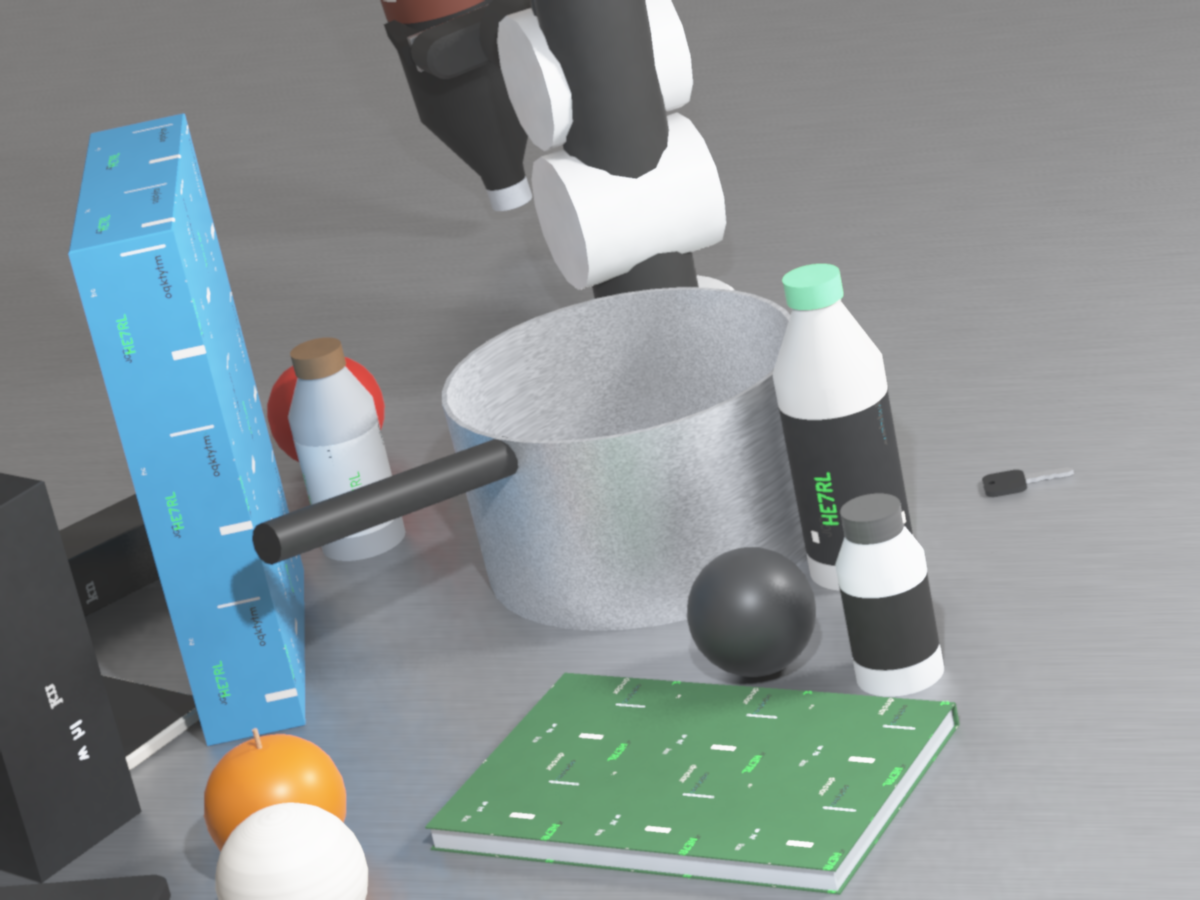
Question: Does the point at (178,286) lie beyond 4 m of the camera?
Answer: No

Question: depth of the bottle at pixel (338,440)
Answer: About 1.88 m

Question: Report the depth value at the pot at pixel (605,495).
Answer: About 1.73 m

